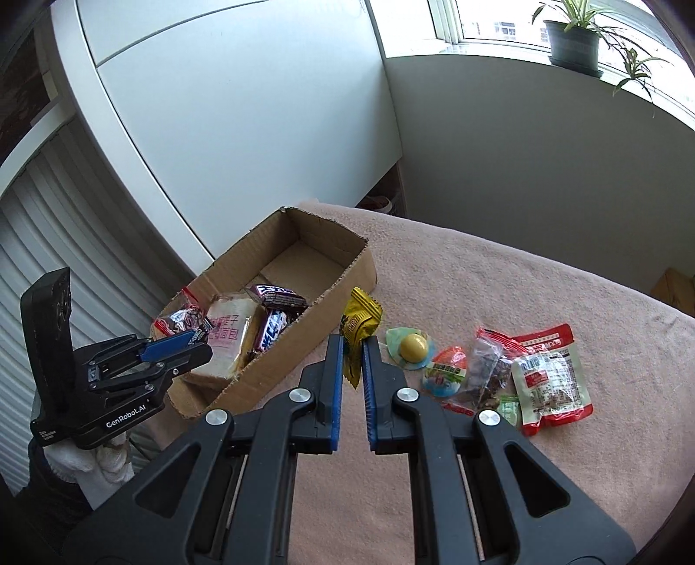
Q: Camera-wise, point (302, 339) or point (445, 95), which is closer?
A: point (302, 339)
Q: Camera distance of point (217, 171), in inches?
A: 13.4
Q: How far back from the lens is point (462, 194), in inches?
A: 29.0
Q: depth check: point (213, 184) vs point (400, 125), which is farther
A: point (400, 125)
